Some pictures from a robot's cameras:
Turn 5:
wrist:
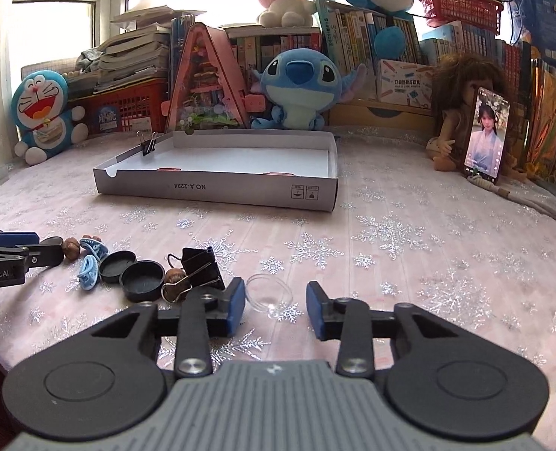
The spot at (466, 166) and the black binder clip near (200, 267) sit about 440 millimeters from each other.
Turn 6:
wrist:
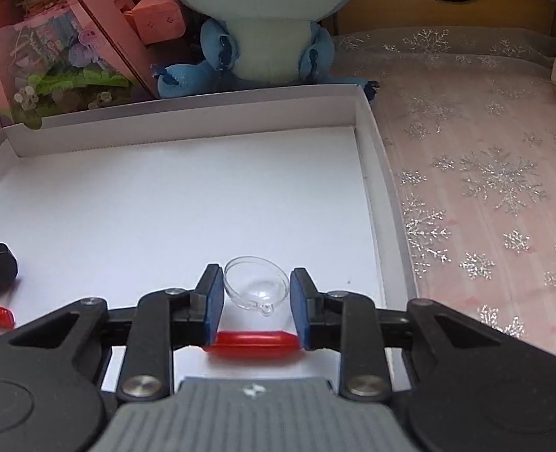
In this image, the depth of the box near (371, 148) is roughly 208 millimeters.
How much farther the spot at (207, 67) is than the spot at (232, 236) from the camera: 45 millimeters.
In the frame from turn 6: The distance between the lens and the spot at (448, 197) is 209 millimeters.
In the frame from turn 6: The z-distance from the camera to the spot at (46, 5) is 224 millimeters.
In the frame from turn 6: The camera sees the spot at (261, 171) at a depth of 237 millimeters.
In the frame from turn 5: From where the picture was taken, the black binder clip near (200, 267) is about 168 millimeters away.
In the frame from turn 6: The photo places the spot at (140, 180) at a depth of 244 millimeters.
